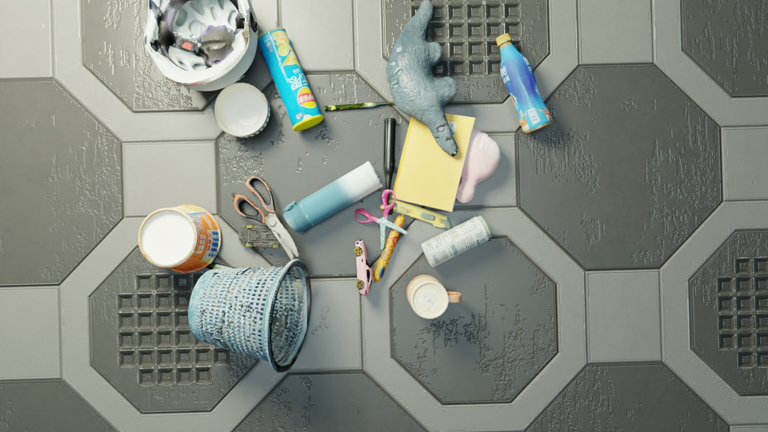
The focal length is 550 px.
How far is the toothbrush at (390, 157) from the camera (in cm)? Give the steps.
Opposite edges: (390, 117), (388, 189)
True span parallel to the image plane ≈ 15.7 cm
Apparent span = √((390 − 388)² + (189 − 117)²) = 72 px
Depth = focal length × true span / apparent span = 550 × 15.7 / 72 = 119.9 cm
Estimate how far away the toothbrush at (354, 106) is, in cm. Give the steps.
Opposite edges: (323, 109), (393, 103)
True span parallel to the image plane ≈ 15.5 cm
Apparent span = √((393 − 323)² + (109 − 103)²) = 70 px
Depth = focal length × true span / apparent span = 550 × 15.5 / 70 = 121.8 cm
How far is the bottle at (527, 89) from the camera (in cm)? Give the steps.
Opposite edges: (501, 34), (538, 129)
True span parallel to the image plane ≈ 22.0 cm
Apparent span = √((538 − 501)² + (129 − 34)²) = 102 px
Depth = focal length × true span / apparent span = 550 × 22.0 / 102 = 118.6 cm
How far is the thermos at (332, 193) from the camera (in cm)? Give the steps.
Opposite edges: (287, 223), (376, 172)
True span parallel to the image plane ≈ 22.1 cm
Apparent span = √((376 − 287)² + (223 − 172)²) = 103 px
Depth = focal length × true span / apparent span = 550 × 22.1 / 103 = 118.0 cm
